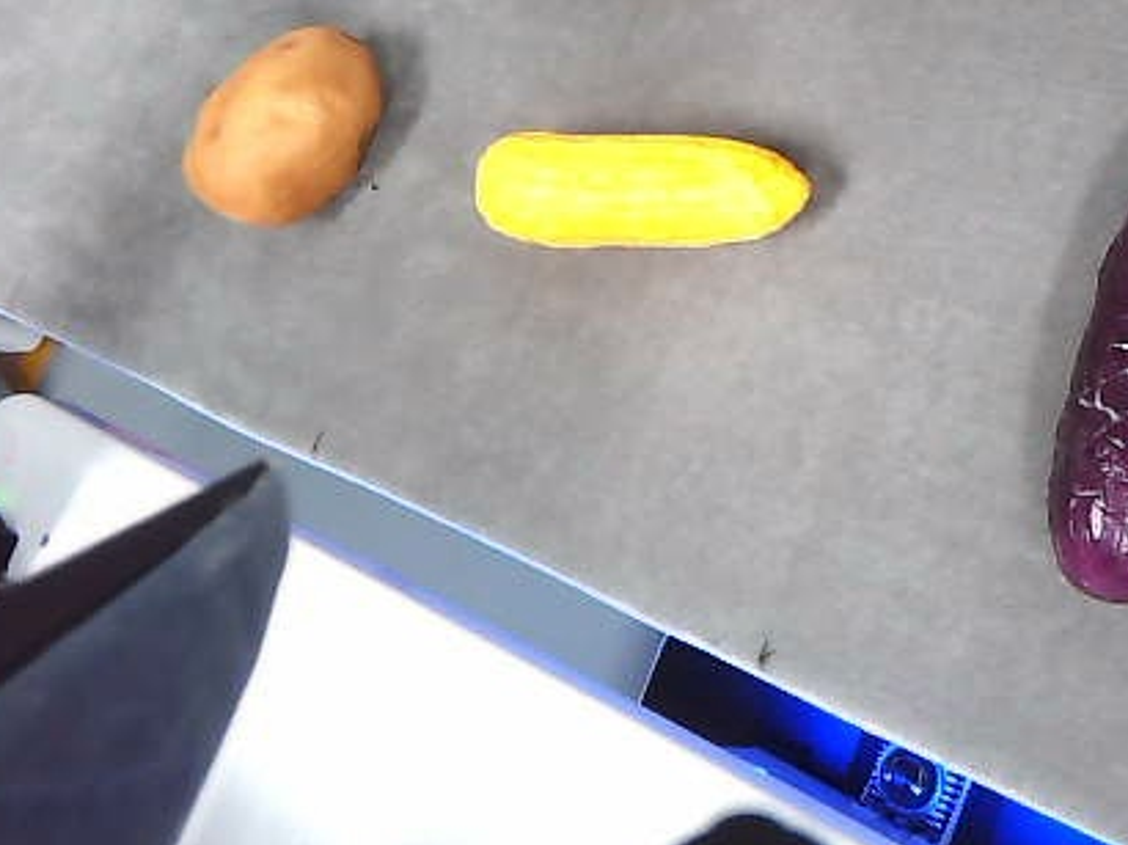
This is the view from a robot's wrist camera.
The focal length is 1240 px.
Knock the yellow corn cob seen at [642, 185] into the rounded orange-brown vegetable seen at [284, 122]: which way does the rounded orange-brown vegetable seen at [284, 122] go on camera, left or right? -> left
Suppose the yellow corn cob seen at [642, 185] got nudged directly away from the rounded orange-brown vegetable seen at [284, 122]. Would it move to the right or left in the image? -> right
